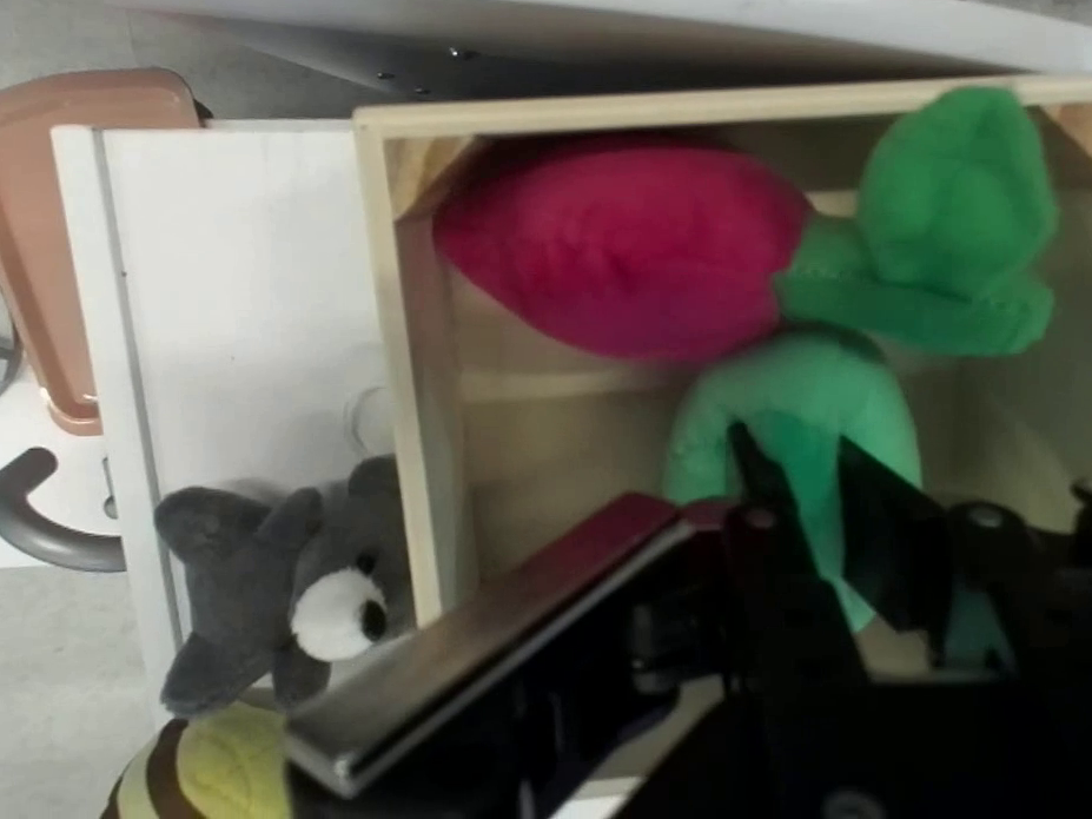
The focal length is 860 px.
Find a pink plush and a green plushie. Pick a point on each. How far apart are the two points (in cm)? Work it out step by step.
Pink plush: at (616, 231), depth ~ 15.7 cm
Green plushie: at (809, 387), depth ~ 16.2 cm
Difference in the image plane ~ 4.6 cm
Depth difference = 16.2 - 15.7 = 0.5 cm
Straight-line distance = sqrt(difference in the image plane**2 + depth difference**2) = sqrt(4.6**2 + 0.5**2) = 4.6 cm
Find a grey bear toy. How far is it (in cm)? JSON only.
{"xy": [297, 567], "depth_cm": 19.2}
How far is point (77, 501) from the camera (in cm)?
59.5
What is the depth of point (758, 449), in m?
0.155
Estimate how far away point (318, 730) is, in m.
0.086
